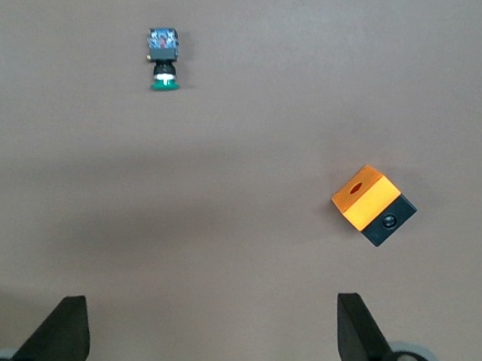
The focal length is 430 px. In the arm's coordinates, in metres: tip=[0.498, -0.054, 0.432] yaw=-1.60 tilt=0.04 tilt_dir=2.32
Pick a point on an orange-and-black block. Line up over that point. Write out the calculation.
Orange-and-black block: pixel (373, 205)
Spot straight below the gripper: (238, 145)
Offset right in the picture ≈ 0.171 m
Offset up in the picture ≈ -0.070 m
Picture right, in the arm's axes = (cos(yaw), sin(yaw)) = (cos(-1.60), sin(-1.60)) = (-0.029, -1.000)
Picture up, in the arm's axes = (-sin(yaw), cos(yaw)) = (1.000, -0.029)
Move = offset right × picture right + offset up × picture up = 0.171 × (-0.029, -1.000) + (-0.070) × (1.000, -0.029) = (-0.075, -0.169) m
Goal = tip + move = (0.498, -0.054) + (-0.075, -0.169) = (0.423, -0.223) m
Distance to move = √((-0.075)² + (-0.169)²) = 0.185 m
Lined up already (within 0.02 m)? 0.185 ≥ 0.02, so no
